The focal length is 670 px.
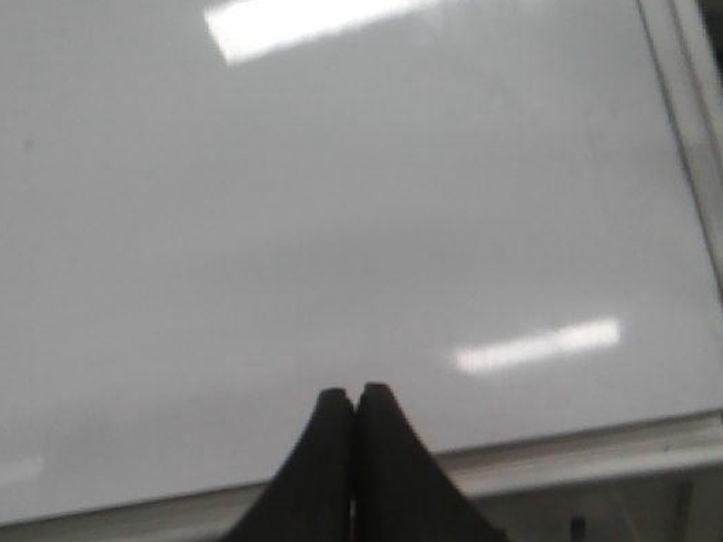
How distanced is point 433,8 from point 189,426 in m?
0.194

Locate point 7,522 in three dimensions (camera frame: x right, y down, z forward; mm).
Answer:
(-134, 95, 259)

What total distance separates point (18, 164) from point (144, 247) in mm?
65

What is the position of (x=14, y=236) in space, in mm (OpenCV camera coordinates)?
(-142, -14, 276)

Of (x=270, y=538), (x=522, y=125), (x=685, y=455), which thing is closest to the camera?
(x=270, y=538)

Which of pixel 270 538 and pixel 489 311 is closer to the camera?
pixel 270 538

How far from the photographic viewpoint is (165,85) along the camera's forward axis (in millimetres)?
279

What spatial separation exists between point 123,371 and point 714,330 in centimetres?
22.4

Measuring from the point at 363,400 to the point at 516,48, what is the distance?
20.5 centimetres

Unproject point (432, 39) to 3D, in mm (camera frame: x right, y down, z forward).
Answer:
(29, -95, 272)

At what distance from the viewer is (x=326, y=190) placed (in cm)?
26.9

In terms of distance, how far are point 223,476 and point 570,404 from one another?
0.132m

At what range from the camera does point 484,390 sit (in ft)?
0.827

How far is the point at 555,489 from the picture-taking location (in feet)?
0.800

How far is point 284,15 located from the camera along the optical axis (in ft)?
0.933

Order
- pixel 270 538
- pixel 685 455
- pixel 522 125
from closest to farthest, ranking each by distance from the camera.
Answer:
pixel 270 538, pixel 685 455, pixel 522 125

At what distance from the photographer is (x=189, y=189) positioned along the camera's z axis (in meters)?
0.274

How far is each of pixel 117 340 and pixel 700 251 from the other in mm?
227

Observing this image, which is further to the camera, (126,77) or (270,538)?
(126,77)

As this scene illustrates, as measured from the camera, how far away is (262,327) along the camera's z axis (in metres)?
0.264

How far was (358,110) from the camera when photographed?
271 mm

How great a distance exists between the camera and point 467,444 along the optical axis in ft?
0.821

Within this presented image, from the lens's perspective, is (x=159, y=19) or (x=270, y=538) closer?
(x=270, y=538)
